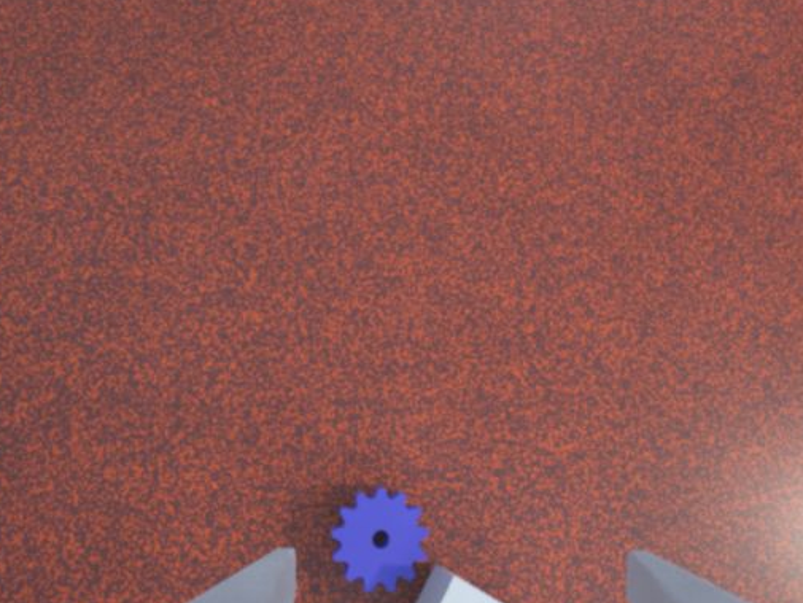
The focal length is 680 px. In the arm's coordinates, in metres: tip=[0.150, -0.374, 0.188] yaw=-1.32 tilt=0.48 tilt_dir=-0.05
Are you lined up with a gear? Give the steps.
Gear: pixel (393, 543)
Spot straight below the gripper: (374, 519)
Gap right in the picture ≈ 0.009 m
Gap up in the picture ≈ -0.012 m
Picture right, in the arm's axes = (cos(yaw), sin(yaw)) = (cos(-1.32), sin(-1.32)) = (0.248, -0.969)
Picture up, in the arm's axes = (-sin(yaw), cos(yaw)) = (0.969, 0.248)
Move = gap right × picture right + gap up × picture up = 0.009 × (0.248, -0.969) + (-0.012) × (0.969, 0.248) = (-0.009, -0.012) m
New position = tip + move = (0.150, -0.374) + (-0.009, -0.012) = (0.141, -0.386) m
Length of the move = √((-0.009)² + (-0.012)²) = 0.015 m
Lined up (within 0.02 m)? 0.015 < 0.02, so yes
